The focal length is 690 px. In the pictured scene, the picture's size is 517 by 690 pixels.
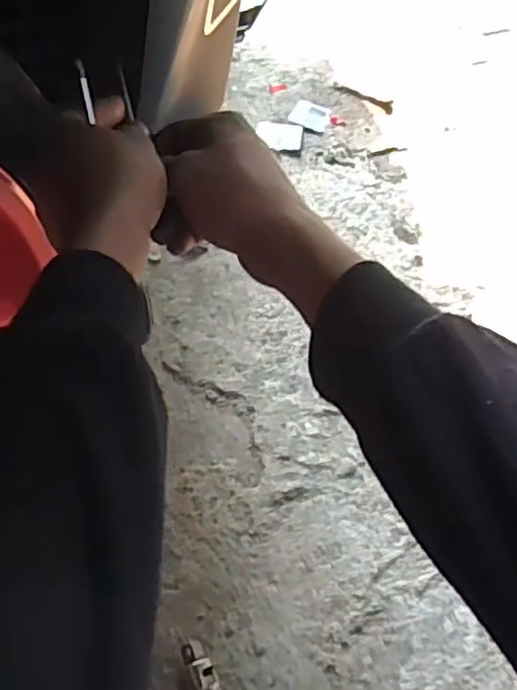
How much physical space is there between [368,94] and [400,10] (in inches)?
8.53

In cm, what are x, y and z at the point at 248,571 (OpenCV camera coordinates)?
(-0.9, 19.0, 59.9)

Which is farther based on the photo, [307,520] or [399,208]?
[399,208]

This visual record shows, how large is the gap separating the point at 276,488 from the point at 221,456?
0.06 meters

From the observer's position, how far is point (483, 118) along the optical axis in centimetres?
90.7

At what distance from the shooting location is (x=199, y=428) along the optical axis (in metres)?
0.66

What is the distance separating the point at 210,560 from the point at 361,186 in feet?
1.57

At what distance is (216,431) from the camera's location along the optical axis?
26.22 inches

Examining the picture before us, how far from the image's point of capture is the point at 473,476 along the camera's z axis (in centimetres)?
24.3

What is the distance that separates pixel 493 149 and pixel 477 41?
0.21 metres

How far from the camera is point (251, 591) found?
1.938 feet

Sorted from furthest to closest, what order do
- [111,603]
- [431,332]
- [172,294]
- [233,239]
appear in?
1. [172,294]
2. [233,239]
3. [431,332]
4. [111,603]

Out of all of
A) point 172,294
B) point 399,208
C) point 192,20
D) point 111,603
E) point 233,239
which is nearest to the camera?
point 111,603

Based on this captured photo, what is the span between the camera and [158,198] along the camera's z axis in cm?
33.6

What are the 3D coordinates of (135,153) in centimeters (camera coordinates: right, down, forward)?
(-6.0, -9.4, 32.7)

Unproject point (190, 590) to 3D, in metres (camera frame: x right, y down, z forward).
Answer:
(-0.057, 0.203, 0.588)

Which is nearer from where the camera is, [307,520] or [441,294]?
[307,520]

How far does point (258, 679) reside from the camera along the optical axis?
558mm

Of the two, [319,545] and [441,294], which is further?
[441,294]

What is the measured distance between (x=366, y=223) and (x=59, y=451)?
0.65 m

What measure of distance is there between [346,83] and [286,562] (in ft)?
2.10

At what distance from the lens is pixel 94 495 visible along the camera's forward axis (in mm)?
208

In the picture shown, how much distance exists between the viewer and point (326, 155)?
869 millimetres
